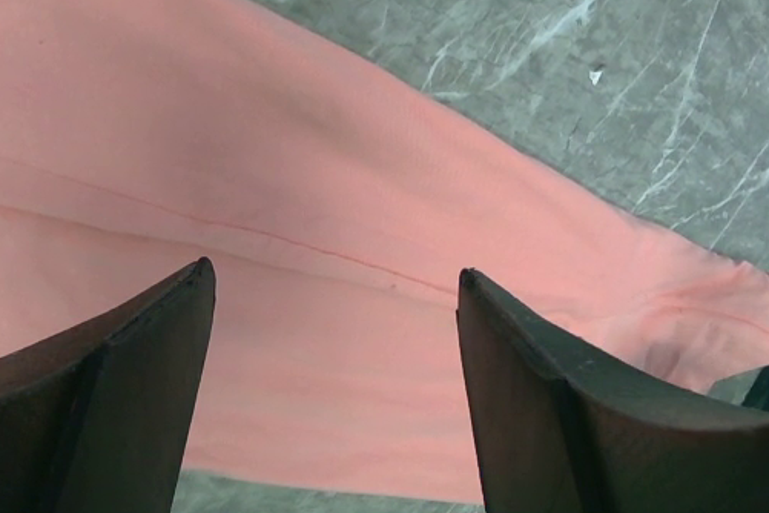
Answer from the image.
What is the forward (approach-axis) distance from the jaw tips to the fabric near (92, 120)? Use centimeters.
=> 8.5
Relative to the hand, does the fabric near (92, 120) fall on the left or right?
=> left
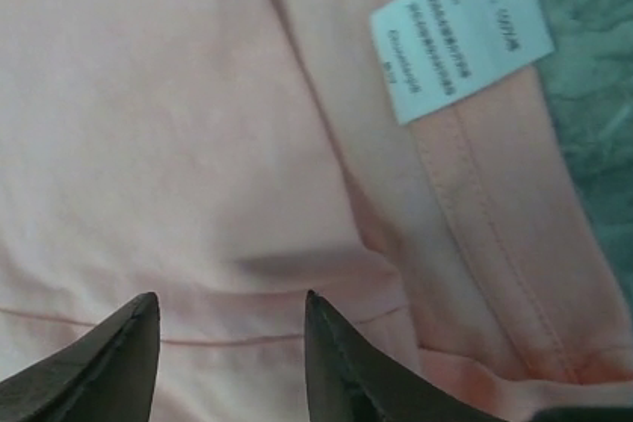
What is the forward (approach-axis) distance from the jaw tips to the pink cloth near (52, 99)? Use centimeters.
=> 6.3
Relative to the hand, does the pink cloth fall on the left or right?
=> left
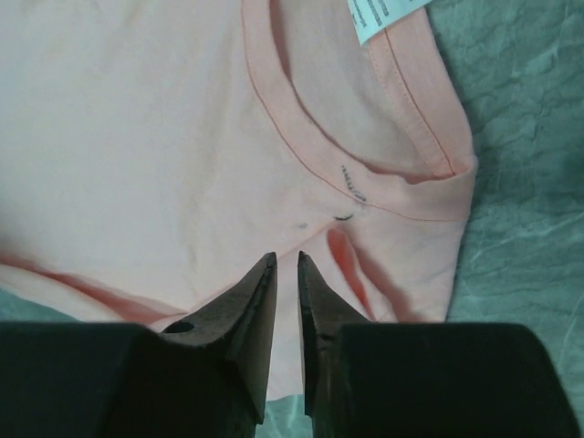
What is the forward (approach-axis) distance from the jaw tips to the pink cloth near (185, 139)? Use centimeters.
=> 12.3
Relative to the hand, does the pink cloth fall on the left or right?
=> left
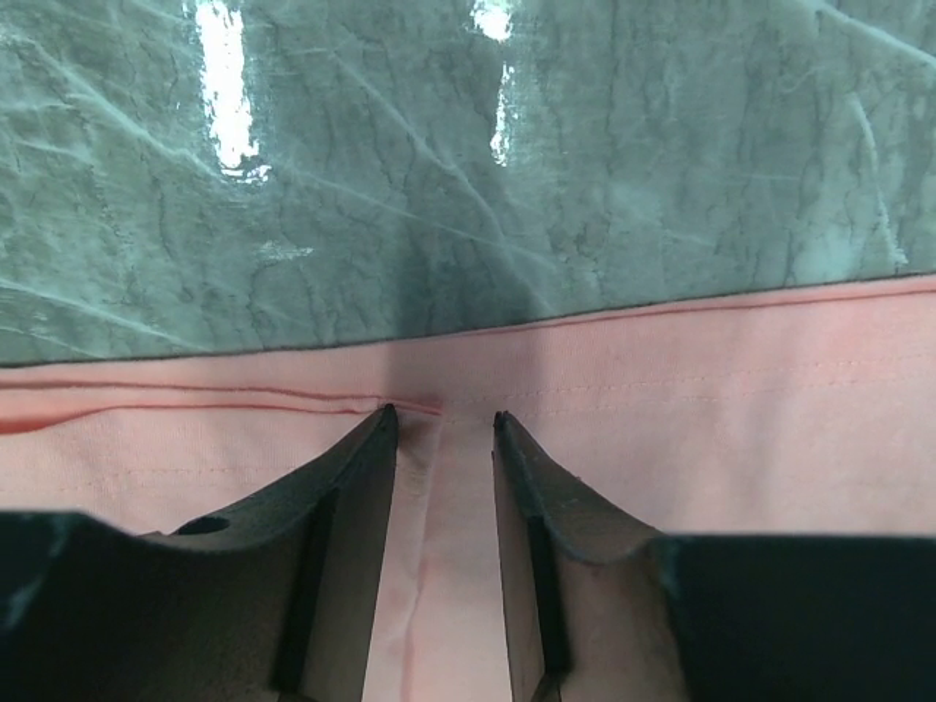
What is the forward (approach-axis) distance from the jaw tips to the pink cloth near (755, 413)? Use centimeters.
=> 0.9
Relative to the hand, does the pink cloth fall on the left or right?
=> right
